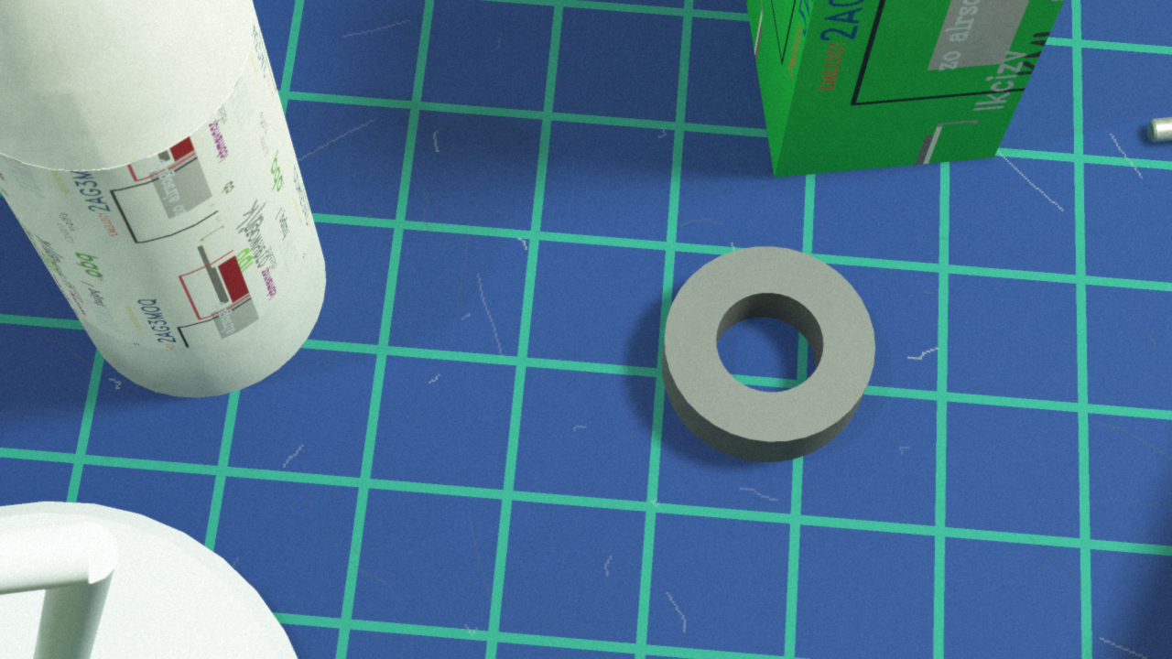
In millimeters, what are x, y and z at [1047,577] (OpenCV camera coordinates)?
(135, 73, 558)

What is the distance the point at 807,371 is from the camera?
22.92 inches

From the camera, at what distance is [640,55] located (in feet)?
2.05

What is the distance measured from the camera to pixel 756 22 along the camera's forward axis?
0.61 metres

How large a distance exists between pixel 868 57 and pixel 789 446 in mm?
115

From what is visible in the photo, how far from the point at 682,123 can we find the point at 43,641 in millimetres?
296

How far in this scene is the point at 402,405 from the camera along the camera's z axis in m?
0.58

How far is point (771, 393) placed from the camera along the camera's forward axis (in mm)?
559

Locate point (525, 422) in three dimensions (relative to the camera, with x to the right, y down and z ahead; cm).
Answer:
(-1.8, 2.8, 57.5)

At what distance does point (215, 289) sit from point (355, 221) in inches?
3.71

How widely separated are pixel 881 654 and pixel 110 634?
21.9cm

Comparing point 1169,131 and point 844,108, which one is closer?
point 844,108

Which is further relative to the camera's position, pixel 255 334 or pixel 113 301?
pixel 255 334

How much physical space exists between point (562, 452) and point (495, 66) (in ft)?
0.44

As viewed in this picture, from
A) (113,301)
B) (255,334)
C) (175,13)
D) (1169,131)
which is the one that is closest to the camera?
(175,13)

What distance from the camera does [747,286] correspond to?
1.876 feet

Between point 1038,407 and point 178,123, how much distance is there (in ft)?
0.92

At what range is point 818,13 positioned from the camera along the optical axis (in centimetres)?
51.6

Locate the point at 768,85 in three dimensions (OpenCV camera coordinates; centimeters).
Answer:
(5.8, -7.7, 60.1)

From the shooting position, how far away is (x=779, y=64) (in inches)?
22.68

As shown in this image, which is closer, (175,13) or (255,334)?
(175,13)

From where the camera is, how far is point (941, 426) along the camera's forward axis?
1.889 feet

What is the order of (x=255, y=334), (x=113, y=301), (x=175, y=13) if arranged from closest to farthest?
(x=175, y=13)
(x=113, y=301)
(x=255, y=334)
